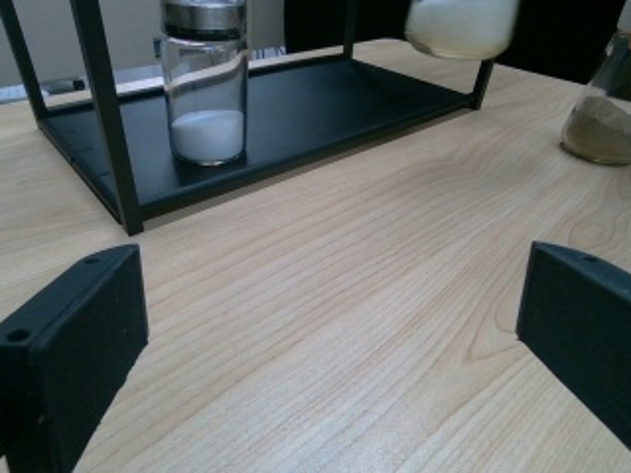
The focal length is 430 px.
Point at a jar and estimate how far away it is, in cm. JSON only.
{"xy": [204, 50], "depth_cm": 27.6}
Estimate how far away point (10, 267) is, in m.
0.240
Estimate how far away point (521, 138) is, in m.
0.416
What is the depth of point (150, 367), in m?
0.190
